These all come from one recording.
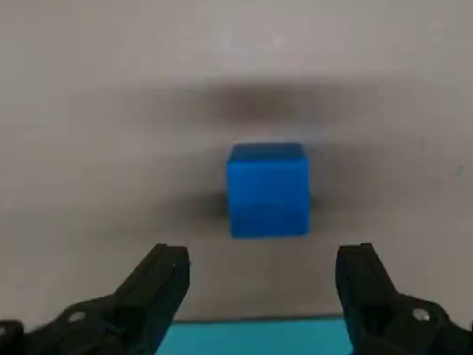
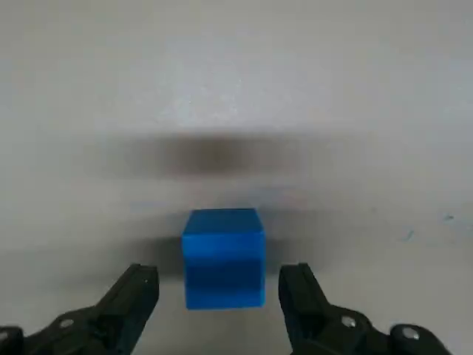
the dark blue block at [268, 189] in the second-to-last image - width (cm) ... 4.9
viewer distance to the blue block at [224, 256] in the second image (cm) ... 16.5
